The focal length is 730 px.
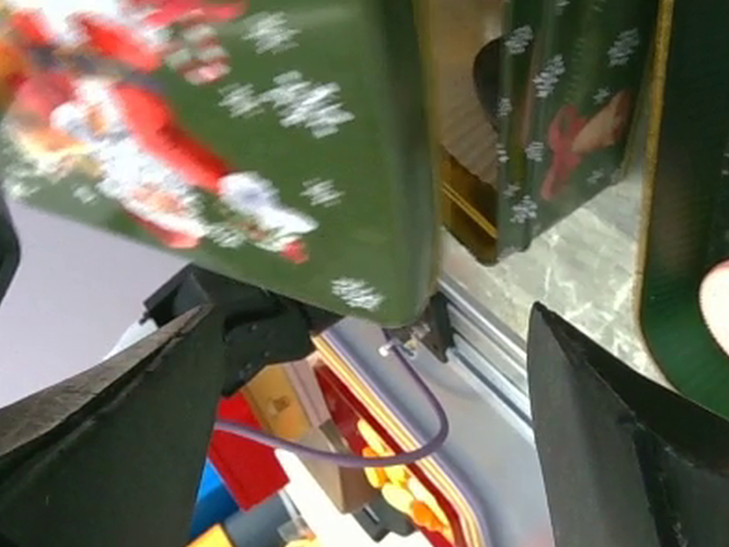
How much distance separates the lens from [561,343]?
11.8cm

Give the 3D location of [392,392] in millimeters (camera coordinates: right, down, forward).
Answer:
(28, 116, 722)

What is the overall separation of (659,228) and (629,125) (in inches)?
1.29

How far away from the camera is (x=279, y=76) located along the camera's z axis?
14.8cm

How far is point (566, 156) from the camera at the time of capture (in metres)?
0.20

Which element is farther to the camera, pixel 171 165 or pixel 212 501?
pixel 212 501

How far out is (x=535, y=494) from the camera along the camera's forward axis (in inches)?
20.50

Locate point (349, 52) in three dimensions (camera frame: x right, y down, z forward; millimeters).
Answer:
(-3, -41, 134)

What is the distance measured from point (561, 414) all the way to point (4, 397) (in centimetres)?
76.1

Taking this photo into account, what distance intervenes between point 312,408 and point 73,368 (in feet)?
1.00

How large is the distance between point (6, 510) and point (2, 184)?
0.22m

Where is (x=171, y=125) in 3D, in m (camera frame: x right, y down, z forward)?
(-0.048, -0.037, 0.181)

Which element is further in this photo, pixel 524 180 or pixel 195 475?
pixel 524 180

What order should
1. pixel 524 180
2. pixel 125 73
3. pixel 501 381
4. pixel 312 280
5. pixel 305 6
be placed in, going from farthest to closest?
1. pixel 501 381
2. pixel 312 280
3. pixel 524 180
4. pixel 125 73
5. pixel 305 6

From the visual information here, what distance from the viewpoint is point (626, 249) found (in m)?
0.26

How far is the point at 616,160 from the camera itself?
0.22m

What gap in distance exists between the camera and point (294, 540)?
279.2 cm

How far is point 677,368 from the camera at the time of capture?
0.23 m

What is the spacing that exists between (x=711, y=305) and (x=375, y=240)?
107 millimetres

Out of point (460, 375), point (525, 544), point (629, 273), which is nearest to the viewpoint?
point (629, 273)

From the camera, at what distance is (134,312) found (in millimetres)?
814

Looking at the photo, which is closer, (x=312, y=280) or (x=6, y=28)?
(x=6, y=28)

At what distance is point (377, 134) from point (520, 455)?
1.291 feet
